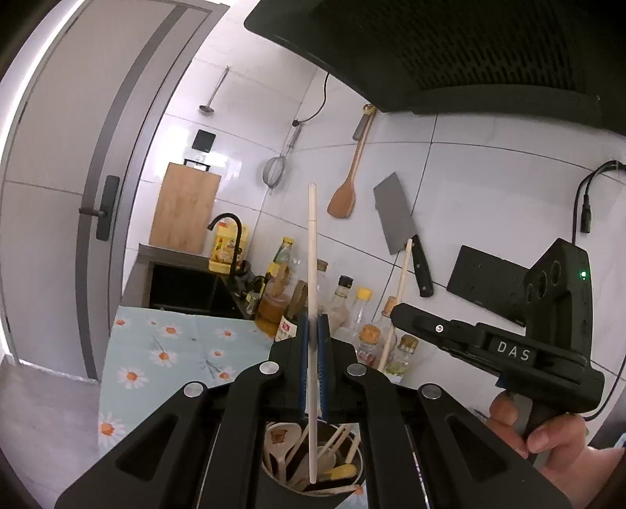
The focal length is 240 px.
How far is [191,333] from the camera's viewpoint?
524 mm

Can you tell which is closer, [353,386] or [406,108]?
[353,386]

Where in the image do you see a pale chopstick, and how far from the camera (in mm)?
(313, 250), 132 mm

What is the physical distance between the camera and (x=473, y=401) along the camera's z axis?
303mm

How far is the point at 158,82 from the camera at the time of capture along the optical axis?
0.656 metres

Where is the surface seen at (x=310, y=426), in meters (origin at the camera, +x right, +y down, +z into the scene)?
(-0.002, 0.099, 0.122)

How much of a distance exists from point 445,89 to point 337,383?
1.849ft

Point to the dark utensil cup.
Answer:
(273, 476)

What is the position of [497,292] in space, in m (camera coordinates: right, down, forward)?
(0.304, 0.051, 0.315)

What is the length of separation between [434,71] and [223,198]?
95.0 centimetres

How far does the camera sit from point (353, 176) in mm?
647

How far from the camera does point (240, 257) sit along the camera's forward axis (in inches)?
42.00

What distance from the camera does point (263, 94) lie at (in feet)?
3.026

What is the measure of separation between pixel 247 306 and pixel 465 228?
0.681 m

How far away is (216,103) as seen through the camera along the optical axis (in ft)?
2.724

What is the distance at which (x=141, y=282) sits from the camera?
64.6 cm

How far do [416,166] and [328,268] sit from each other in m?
0.357

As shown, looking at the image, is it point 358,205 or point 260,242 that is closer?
point 358,205

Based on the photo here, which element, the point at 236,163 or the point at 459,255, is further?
the point at 236,163
